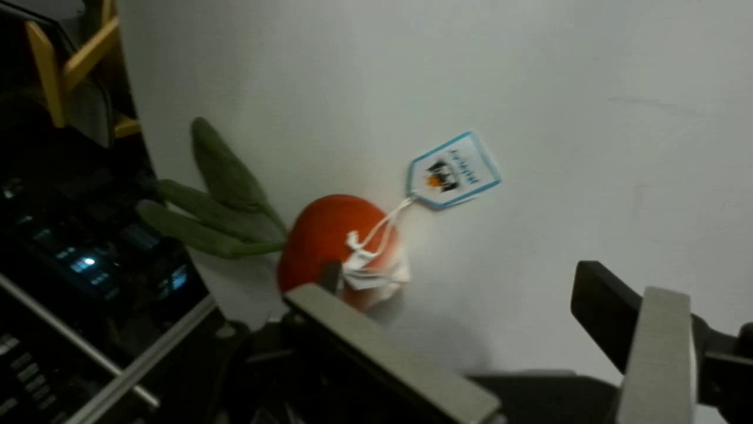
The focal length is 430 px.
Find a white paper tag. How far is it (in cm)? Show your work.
Location: (453, 172)
Endpoints: (435, 149), (462, 201)
Apparent span = sqrt((462 - 435)^2 + (201 - 149)^2) = 59 px
Physical span ≈ 3.5 cm
Depth = focal length * physical span / apparent span = 430 * 3.5 / 59 = 25.5 cm
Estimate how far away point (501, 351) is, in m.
0.303
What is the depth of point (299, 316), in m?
0.111
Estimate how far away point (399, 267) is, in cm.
27.8
